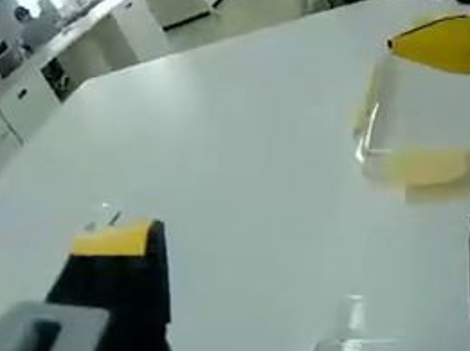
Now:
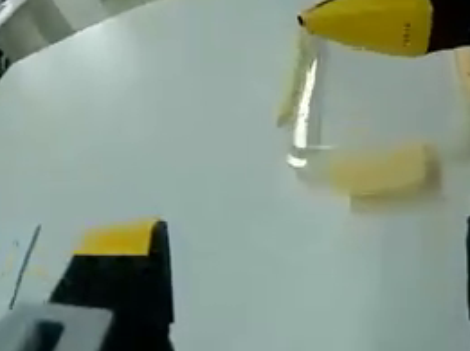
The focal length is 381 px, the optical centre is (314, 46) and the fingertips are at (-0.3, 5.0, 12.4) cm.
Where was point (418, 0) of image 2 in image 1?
out of view
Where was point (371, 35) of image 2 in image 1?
[439, 57]
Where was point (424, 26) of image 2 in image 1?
out of view
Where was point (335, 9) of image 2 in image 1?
[415, 38]
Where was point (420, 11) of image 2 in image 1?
out of view
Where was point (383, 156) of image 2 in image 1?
[431, 158]
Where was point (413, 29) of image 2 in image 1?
out of view
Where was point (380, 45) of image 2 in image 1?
[443, 65]
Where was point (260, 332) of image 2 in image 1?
[320, 296]
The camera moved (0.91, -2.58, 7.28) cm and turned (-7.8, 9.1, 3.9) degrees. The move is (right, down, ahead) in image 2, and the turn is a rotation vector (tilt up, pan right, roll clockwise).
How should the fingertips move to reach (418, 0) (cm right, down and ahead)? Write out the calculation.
Same point in image 1: out of view, so can't triangulate
Estimated depth ≈ 13.9 cm
Right of the camera = (x − centre x) × depth ÷ focal length = (418 − 314) × 13.9 ÷ 381 = 3.8 cm
Down from the camera = (y − centre y) × depth ÷ focal length = (0 − 46) × 13.9 ÷ 381 = -1.7 cm
Offset = (right, down, depth) − fingertips = (3.8, -1.7, 13.9) − (-0.3, 5.0, 12.4) = (4.1, -6.7, 1.5) cm
Between the fingers? no
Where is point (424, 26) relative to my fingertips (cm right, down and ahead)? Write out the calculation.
Same point in image 1: out of view, so can't triangulate
Estimated depth ≈ 14.1 cm
Right of the camera = (x − centre x) × depth ÷ focal length = (424 − 314) × 14.1 ÷ 381 = 4.1 cm
Down from the camera = (y − centre y) × depth ÷ focal length = (26 − 46) × 14.1 ÷ 381 = -0.7 cm
Offset = (right, down, depth) − fingertips = (4.1, -0.7, 14.1) − (-0.3, 5.0, 12.4) = (4.4, -5.7, 1.7) cm
Between the fingers? no
